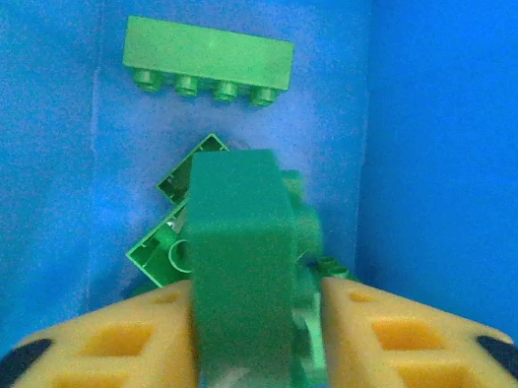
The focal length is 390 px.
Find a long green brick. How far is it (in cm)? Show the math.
Position in the image: (207, 61)
Edge pixels: (124, 50), (291, 76)
Span in the image = √((291 − 124)² + (76 − 50)²) = 169 px
Actual span ≈ 6.3 cm
Depth = focal length × actual span ÷ span in the image = 390 × 6.3 ÷ 169 = 14.5 cm
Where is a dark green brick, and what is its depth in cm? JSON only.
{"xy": [236, 253], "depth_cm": 6.5}
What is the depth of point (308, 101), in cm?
18.5
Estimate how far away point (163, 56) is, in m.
0.14
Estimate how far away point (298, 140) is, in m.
0.18
